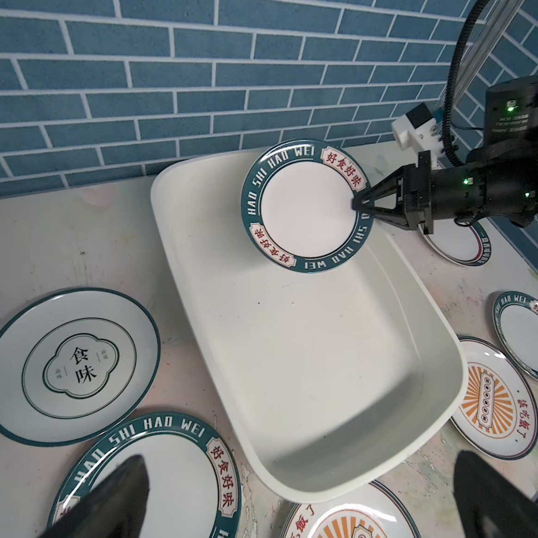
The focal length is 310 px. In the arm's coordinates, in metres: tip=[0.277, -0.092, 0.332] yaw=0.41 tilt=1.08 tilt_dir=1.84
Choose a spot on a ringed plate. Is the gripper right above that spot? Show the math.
Ringed plate: pixel (70, 365)
Spot straight below the gripper: (223, 502)
Gap right in the picture ~ -0.196 m
Gap up in the picture ~ 0.130 m
Picture right, in the arm's axes = (cos(yaw), sin(yaw)) = (cos(0.41), sin(0.41)) = (0.917, 0.399)
Picture up, in the arm's axes = (-sin(yaw), cos(yaw)) = (-0.399, 0.917)
Move = gap right * picture right + gap up * picture up = -0.196 * (0.917, 0.399) + 0.130 * (-0.399, 0.917) = (-0.232, 0.041) m
Goal = tip + move = (0.277, -0.092) + (-0.232, 0.041) = (0.045, -0.051) m
Distance to move = sqrt((-0.232)**2 + 0.041**2) = 0.236 m
Lined up (within 0.02 m)? 0.236 >= 0.02, so no
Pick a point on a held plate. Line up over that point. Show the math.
Held plate: pixel (305, 205)
Spot straight below the gripper: (223, 502)
Gap right in the picture ~ 0.060 m
Gap up in the picture ~ 0.306 m
Picture right, in the arm's axes = (cos(yaw), sin(yaw)) = (cos(0.41), sin(0.41)) = (0.917, 0.399)
Picture up, in the arm's axes = (-sin(yaw), cos(yaw)) = (-0.399, 0.917)
Move = gap right * picture right + gap up * picture up = 0.060 * (0.917, 0.399) + 0.306 * (-0.399, 0.917) = (-0.067, 0.305) m
Goal = tip + move = (0.277, -0.092) + (-0.067, 0.305) = (0.210, 0.213) m
Distance to move = sqrt((-0.067)**2 + 0.305**2) = 0.312 m
Lined up before the move (within 0.02 m)? 0.312 >= 0.02, so no
